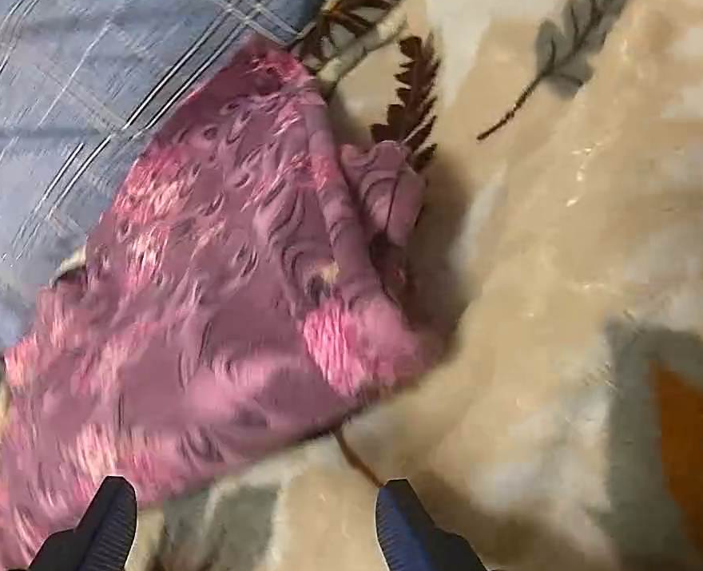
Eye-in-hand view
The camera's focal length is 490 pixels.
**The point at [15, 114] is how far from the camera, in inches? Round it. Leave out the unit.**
14

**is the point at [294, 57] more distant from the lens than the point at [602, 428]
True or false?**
true

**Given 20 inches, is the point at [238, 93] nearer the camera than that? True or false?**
true

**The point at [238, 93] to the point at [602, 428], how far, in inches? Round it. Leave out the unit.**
11

